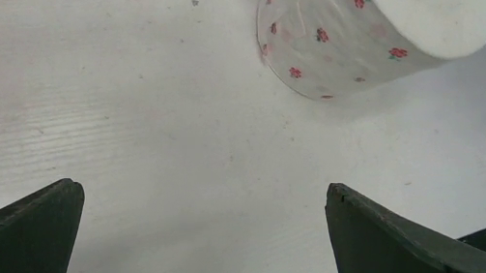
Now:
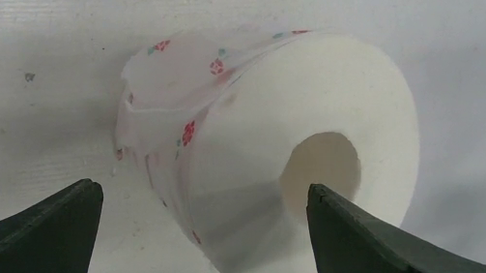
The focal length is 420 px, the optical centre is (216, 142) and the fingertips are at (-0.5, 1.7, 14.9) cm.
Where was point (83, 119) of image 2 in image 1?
[233, 32]
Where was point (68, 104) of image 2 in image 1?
[221, 21]
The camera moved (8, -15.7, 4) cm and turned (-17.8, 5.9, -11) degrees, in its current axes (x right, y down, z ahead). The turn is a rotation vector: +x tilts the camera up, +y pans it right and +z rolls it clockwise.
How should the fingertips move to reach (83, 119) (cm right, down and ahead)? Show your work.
In image 1: (233, 32)
Lens distortion: small
Without the rotation = (233, 32) rotated by (17.8, -5.9, 11) degrees = (226, -122)
Parallax in y = -122 - 119 = -241 px
Pixels from centre = -122 - 142 = -264 px
Depth = (focal length * move down - pixels from centre * move ahead) / parallax = (420 * (-15.7) - (-264) * 4) / (-241) = (-6594 - (-1056)) / (-241) = -5538 / (-241) = 23.0 cm
Right of the camera = (x - centre x) * depth / focal length = (83 - 216) * 23.0 / 420 = -7.3 cm
Down from the camera = (y - centre y) * depth / focal length = (119 - 142) * 23.0 / 420 = -1.3 cm
Offset = (right, down, depth) - fingertips = (-7.3, -1.3, 23.0) - (-0.5, 1.7, 14.9) = (-6.8, -3.0, 8.1) cm
Between the fingers? no
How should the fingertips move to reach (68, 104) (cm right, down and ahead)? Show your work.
In image 1: (221, 21)
Lens distortion: small
Without the rotation = (221, 21) rotated by (17.8, -5.9, 11) degrees = (216, -140)
Parallax in y = -140 - 104 = -244 px
Pixels from centre = -140 - 142 = -282 px
Depth = (focal length * move down - pixels from centre * move ahead) / parallax = (420 * (-15.7) - (-282) * 4) / (-244) = (-6594 - (-1128)) / (-244) = -5466 / (-244) = 22.4 cm
Right of the camera = (x - centre x) * depth / focal length = (68 - 216) * 22.4 / 420 = -7.9 cm
Down from the camera = (y - centre y) * depth / focal length = (104 - 142) * 22.4 / 420 = -2.0 cm
Offset = (right, down, depth) - fingertips = (-7.9, -2.0, 22.4) - (-0.5, 1.7, 14.9) = (-7.4, -3.7, 7.5) cm
Between the fingers? no
